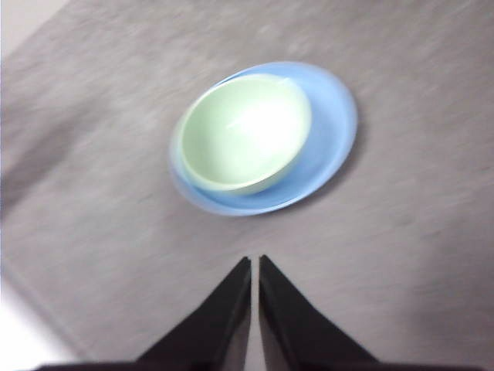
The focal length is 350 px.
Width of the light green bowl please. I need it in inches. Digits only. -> 5.5
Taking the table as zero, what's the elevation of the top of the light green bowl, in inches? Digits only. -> 2.3
